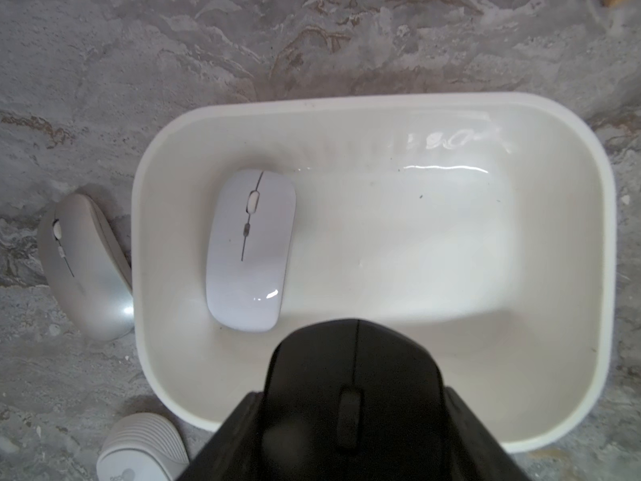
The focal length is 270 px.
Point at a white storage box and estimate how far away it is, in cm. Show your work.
Position in the image: (607, 250)
Endpoints: (133, 272), (615, 272)
Size in pixels = 615 - 133 = 482 px
Actual size ~ 24.2 cm
Depth = focal length * actual size / size in pixels = 270 * 24.2 / 482 = 13.6 cm
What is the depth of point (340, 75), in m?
0.195
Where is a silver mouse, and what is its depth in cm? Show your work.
Position in the image: (83, 267)
Endpoints: (55, 207), (120, 336)
Size in pixels = sqrt((120 - 55)**2 + (336 - 207)**2) = 144 px
Actual size ~ 10.4 cm
Depth = focal length * actual size / size in pixels = 270 * 10.4 / 144 = 19.5 cm
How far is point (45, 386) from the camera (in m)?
0.230
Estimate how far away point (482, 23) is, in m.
0.186
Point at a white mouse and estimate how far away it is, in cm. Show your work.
Position in the image: (250, 250)
Endpoints: (236, 329), (260, 170)
Size in pixels = sqrt((260 - 236)**2 + (329 - 170)**2) = 161 px
Actual size ~ 10.7 cm
Depth = focal length * actual size / size in pixels = 270 * 10.7 / 161 = 17.9 cm
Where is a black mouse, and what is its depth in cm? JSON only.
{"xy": [353, 366], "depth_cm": 8.1}
